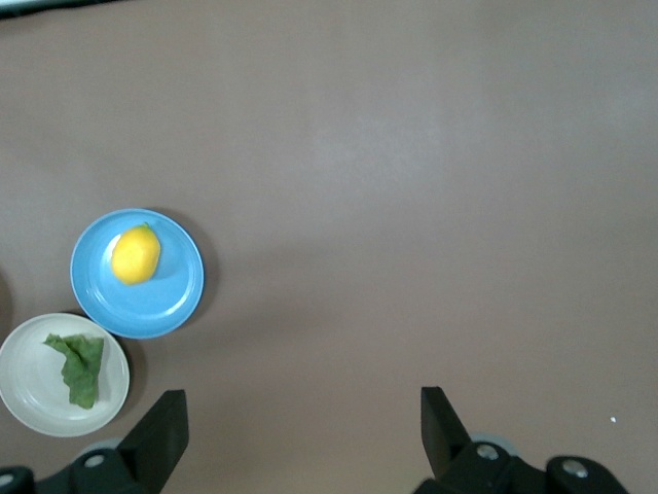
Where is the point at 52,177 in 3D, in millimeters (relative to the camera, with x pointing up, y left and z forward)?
(109, 425, 602)

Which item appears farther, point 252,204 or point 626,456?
point 626,456

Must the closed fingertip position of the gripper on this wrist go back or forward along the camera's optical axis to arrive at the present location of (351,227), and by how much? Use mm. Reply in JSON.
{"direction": "forward", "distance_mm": 462}

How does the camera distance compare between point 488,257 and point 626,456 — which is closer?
point 488,257

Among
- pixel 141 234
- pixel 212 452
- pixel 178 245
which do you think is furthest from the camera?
pixel 212 452

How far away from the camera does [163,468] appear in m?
0.128

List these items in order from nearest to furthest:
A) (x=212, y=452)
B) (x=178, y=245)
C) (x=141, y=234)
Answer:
(x=141, y=234) < (x=178, y=245) < (x=212, y=452)

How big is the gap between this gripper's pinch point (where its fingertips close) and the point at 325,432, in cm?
55.9

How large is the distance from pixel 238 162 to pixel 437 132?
1.018 ft

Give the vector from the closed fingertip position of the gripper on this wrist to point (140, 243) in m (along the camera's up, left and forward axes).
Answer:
(0.067, 0.259, 0.395)

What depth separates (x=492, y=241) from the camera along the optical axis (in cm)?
63.6

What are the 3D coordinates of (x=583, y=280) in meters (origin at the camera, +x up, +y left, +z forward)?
(-0.052, -0.414, 0.648)

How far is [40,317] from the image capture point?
1.970 ft

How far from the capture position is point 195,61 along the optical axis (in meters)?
0.589

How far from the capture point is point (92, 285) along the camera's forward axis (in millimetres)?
607

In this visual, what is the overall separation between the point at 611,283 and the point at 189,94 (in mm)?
737

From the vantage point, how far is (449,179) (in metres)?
0.622

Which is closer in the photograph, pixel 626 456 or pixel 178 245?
pixel 178 245

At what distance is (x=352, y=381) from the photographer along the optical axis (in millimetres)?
655

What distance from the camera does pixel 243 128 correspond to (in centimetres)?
60.3

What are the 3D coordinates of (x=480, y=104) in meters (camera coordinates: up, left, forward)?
(0.222, -0.230, 0.610)

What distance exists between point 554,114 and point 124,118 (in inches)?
25.99

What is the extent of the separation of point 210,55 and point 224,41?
2.9 centimetres

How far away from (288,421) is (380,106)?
52.8cm

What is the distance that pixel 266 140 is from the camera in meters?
0.606

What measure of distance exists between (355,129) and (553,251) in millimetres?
376

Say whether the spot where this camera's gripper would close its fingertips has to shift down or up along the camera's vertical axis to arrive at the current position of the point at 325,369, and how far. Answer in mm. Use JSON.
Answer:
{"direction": "down", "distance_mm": 139}
